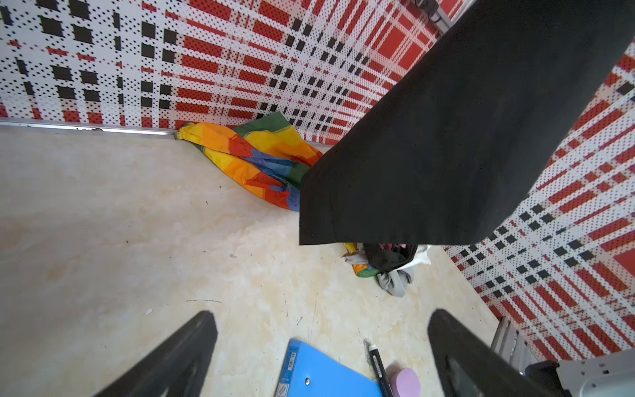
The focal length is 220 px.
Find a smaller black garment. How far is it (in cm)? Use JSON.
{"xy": [384, 259], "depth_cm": 44.5}
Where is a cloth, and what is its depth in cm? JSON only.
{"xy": [261, 153], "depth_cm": 55.5}
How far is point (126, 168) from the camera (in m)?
0.384
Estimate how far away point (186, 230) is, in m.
0.372
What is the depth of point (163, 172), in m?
0.414
